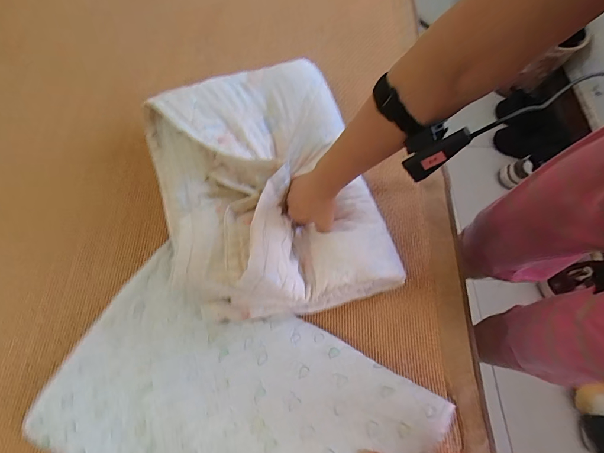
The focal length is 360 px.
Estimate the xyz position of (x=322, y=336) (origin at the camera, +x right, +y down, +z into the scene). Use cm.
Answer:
(2.8, 16.0, 52.4)

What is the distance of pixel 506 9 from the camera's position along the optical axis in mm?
295

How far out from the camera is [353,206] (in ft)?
1.929

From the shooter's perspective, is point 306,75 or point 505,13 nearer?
point 505,13

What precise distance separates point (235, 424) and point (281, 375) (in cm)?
8.2

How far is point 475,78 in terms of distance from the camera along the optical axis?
1.090ft

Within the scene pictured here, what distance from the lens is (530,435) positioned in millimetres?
1036

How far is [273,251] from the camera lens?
0.492 metres

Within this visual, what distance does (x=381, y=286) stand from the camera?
577mm

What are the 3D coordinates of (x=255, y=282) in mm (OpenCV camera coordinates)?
(-62, 74, 465)

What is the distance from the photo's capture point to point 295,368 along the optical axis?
1.567ft

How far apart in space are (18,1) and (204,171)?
0.553m

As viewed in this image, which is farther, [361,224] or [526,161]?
[526,161]

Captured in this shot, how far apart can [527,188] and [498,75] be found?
34.1 centimetres

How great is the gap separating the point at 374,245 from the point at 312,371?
0.670 ft

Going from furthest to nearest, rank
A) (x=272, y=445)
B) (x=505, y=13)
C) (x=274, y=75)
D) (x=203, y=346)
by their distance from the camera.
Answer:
(x=274, y=75) → (x=203, y=346) → (x=272, y=445) → (x=505, y=13)

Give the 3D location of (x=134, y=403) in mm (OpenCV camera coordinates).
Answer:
(-221, 233, 458)

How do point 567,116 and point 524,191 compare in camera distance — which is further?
point 567,116

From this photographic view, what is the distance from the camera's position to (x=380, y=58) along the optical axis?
0.855 metres

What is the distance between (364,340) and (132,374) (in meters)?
0.349

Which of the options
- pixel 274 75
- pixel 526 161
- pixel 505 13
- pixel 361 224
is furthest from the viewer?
pixel 526 161

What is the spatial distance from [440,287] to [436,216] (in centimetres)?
13.1

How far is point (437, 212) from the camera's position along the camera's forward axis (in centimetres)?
67.1
